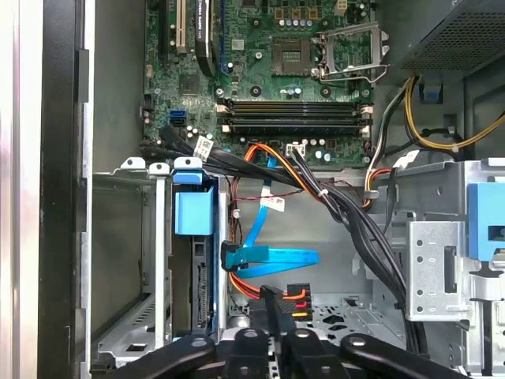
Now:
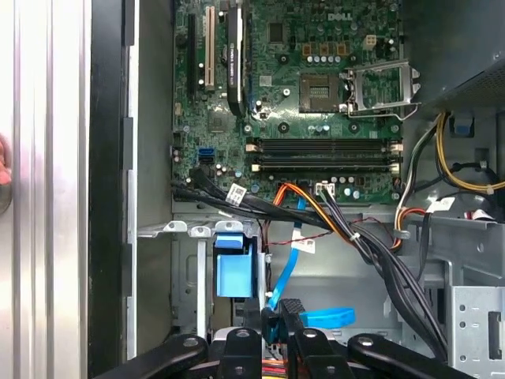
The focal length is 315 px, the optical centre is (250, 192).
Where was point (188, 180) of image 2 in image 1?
[159, 142]
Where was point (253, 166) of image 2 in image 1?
[224, 127]
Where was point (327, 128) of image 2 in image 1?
[298, 91]
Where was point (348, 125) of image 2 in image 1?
[320, 89]
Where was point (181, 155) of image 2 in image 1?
[152, 117]
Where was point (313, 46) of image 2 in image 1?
[286, 11]
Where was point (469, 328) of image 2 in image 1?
[426, 263]
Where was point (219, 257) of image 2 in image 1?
[178, 193]
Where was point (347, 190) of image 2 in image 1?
[318, 153]
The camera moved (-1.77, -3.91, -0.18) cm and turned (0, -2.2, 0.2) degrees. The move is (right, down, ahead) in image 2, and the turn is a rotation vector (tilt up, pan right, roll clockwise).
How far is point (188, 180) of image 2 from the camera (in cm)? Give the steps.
Match in image 1: (159, 142)
Lens distortion: small
With the camera's turn undone = (159, 142) rotated by (0, 2.2, -0.2) degrees = (172, 143)
Disparity in y = 143 - 180 = -37 px
Pixels from centre = 143 - 192 = -49 px
Depth = (focal length * move down - pixels from centre * move ahead) / disparity = (315 * (-3.91) - (-49) * (-0.18)) / (-37) = (-1231.65 - 8.82) / (-37) = -1240.47 / (-37) = 33.5 cm
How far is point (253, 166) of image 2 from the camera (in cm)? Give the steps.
Match in image 1: (224, 127)
Lens distortion: small
With the camera's turn undone = (224, 127) rotated by (0, 2.2, -0.2) degrees = (236, 127)
Disparity in y = 127 - 166 = -39 px
Pixels from centre = 127 - 192 = -65 px
Depth = (focal length * move down - pixels from centre * move ahead) / disparity = (315 * (-3.91) - (-65) * (-0.18)) / (-39) = (-1231.65 - 11.7) / (-39) = -1243.35 / (-39) = 31.9 cm
